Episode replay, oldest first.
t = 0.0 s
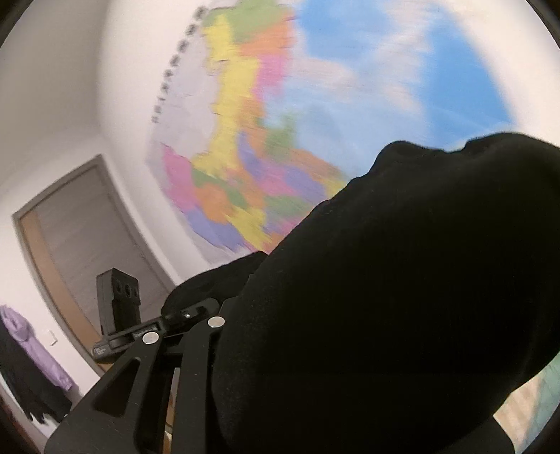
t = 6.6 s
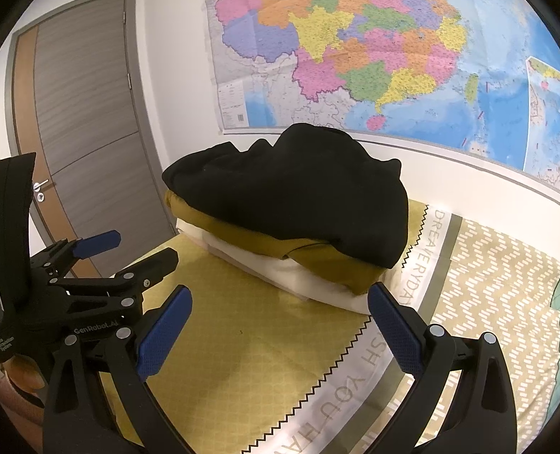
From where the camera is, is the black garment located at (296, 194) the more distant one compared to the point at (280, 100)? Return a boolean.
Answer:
False
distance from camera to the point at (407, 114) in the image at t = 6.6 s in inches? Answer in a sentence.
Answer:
The point at (407, 114) in the image at t = 6.6 s is at a depth of 10.5 in.
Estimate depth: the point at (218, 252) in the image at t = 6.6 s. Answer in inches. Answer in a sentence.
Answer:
The z-distance from the camera to the point at (218, 252) in the image at t = 6.6 s is 12.9 in.
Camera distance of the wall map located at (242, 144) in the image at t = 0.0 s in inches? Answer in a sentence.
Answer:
From the lens, the wall map located at (242, 144) in the image at t = 0.0 s is about 14.0 in away.
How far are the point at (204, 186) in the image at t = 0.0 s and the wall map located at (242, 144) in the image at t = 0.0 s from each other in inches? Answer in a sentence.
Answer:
Measured point to point, the point at (204, 186) in the image at t = 0.0 s and the wall map located at (242, 144) in the image at t = 0.0 s are 7.8 in apart.
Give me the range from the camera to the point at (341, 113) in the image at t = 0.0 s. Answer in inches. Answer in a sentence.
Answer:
The camera sees the point at (341, 113) in the image at t = 0.0 s at a depth of 9.1 in.
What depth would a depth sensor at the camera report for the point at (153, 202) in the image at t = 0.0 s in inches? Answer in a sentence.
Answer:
In camera coordinates, the point at (153, 202) in the image at t = 0.0 s has a depth of 31.8 in.
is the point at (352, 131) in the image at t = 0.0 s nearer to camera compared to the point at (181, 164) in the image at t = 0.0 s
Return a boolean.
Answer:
True
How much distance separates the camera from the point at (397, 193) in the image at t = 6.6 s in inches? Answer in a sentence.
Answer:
The point at (397, 193) in the image at t = 6.6 s sits 7.9 in from the camera.
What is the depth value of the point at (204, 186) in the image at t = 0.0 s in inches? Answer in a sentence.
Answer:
Along the camera's viewing axis, the point at (204, 186) in the image at t = 0.0 s is 19.9 in out.
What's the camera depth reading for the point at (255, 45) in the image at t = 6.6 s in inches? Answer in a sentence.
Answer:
Looking through the camera, the point at (255, 45) in the image at t = 6.6 s is about 15.3 in away.
